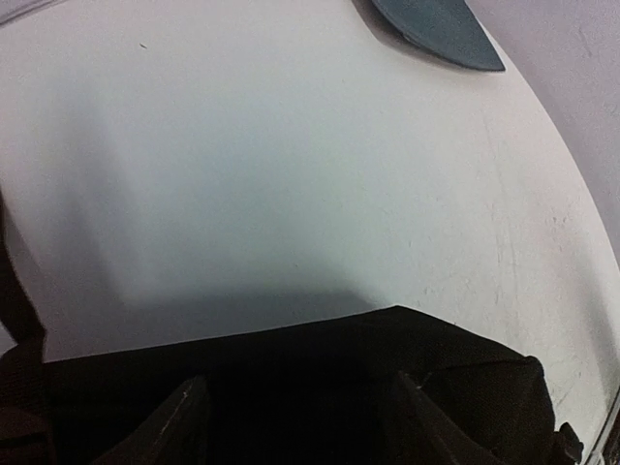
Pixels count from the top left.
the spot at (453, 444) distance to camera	5.9 centimeters
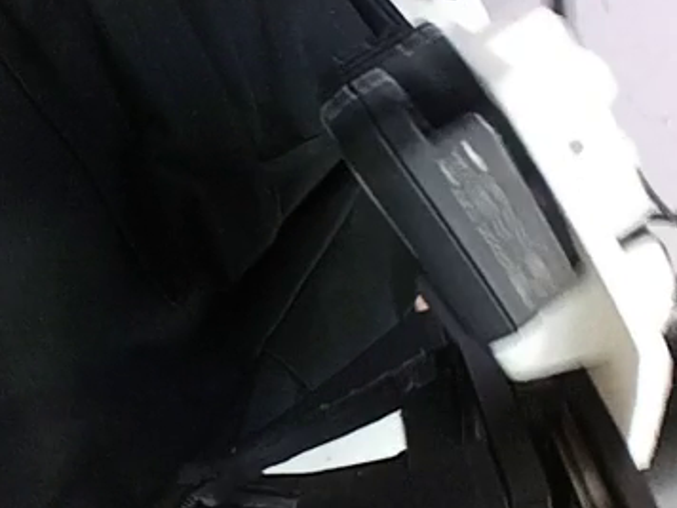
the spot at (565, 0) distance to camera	60.2 centimeters
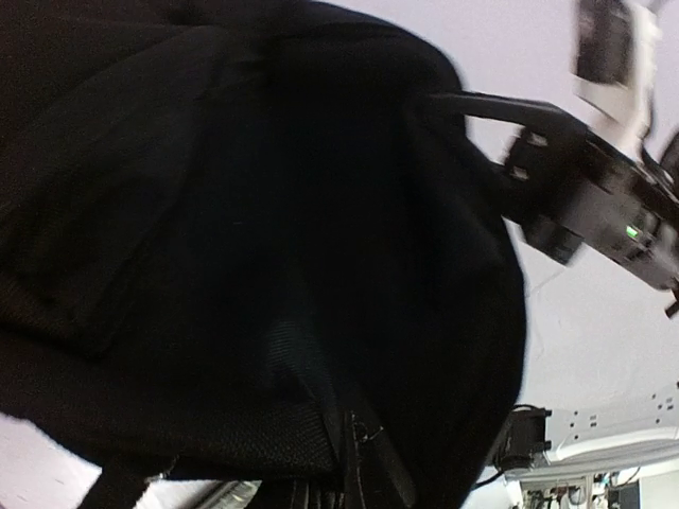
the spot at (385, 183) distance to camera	22.8 centimeters
